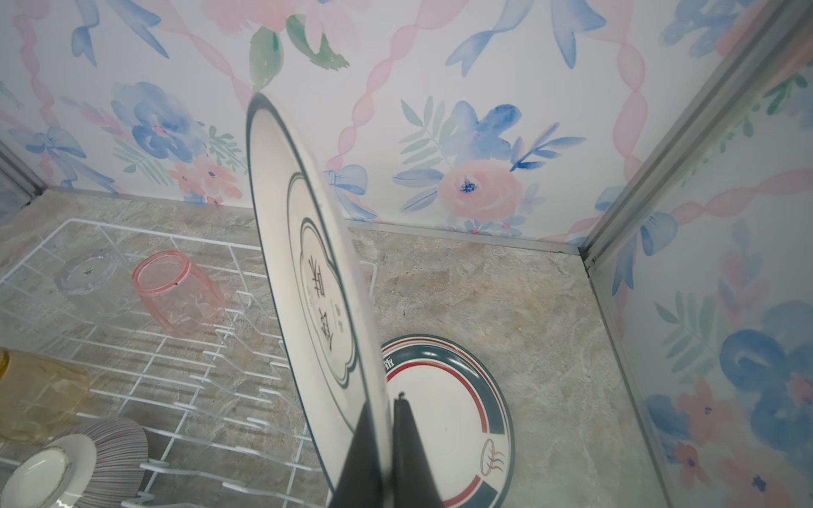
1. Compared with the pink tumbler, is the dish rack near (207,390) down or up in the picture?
down
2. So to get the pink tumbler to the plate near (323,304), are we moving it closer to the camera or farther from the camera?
closer
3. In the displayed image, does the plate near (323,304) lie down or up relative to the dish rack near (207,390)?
up
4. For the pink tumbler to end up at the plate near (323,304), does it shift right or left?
right
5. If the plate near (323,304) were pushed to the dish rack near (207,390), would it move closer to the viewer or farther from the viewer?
farther
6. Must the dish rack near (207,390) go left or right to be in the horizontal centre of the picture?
right
